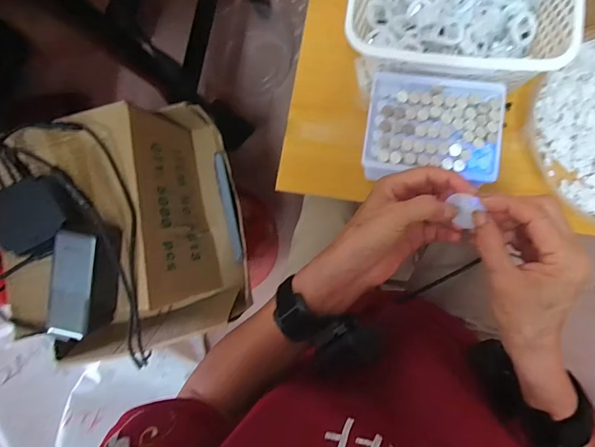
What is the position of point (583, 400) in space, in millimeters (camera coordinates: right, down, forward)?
(218, 134, 276)

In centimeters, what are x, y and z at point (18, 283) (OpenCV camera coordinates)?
(-32.6, 6.7, 51.7)

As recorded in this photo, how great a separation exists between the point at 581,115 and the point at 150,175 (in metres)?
0.528

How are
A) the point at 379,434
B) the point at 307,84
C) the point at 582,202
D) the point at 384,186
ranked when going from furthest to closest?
the point at 307,84 > the point at 582,202 > the point at 384,186 > the point at 379,434

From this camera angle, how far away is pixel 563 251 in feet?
0.770

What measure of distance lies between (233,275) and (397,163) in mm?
380

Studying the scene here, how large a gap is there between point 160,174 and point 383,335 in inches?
14.54

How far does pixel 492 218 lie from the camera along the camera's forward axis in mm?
272

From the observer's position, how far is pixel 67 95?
3.240 feet

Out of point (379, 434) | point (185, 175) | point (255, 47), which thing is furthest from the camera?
point (255, 47)

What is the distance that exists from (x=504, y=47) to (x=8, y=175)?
0.602 m

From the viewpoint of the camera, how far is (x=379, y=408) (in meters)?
0.282

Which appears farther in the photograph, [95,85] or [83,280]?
[95,85]

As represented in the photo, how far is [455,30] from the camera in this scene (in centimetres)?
36.0

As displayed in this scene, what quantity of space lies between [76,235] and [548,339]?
49.0 centimetres

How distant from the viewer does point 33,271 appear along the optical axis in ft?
1.670

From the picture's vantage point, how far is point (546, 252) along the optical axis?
0.780ft

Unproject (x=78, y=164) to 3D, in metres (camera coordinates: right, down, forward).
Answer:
(-0.287, -0.084, 0.552)

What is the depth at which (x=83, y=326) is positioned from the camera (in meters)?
0.499

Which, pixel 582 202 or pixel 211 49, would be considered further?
pixel 211 49

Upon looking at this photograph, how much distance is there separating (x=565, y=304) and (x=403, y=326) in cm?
18.1

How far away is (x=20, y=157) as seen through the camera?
537 mm
